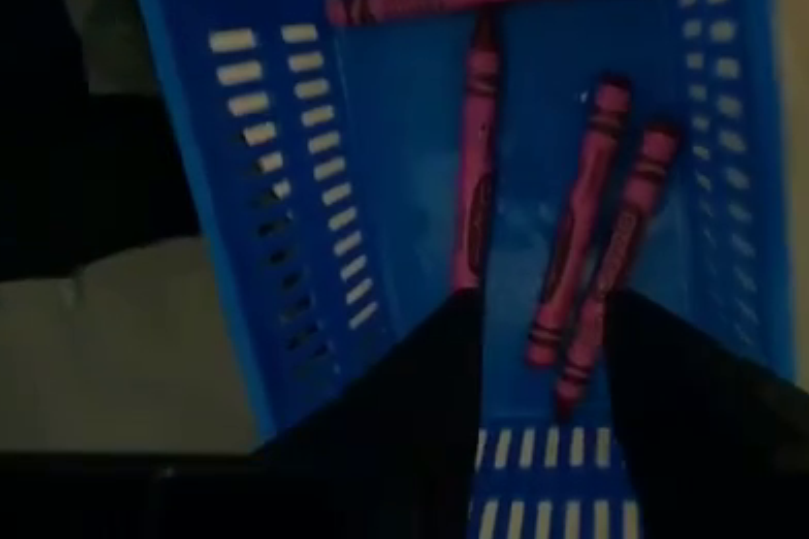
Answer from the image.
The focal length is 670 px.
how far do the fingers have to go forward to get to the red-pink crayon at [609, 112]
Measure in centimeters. Looks like 6.5 cm.
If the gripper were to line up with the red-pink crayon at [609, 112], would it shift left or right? My answer: right.
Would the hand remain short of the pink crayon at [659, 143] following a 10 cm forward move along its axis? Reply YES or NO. NO.
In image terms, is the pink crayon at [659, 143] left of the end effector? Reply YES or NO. NO.
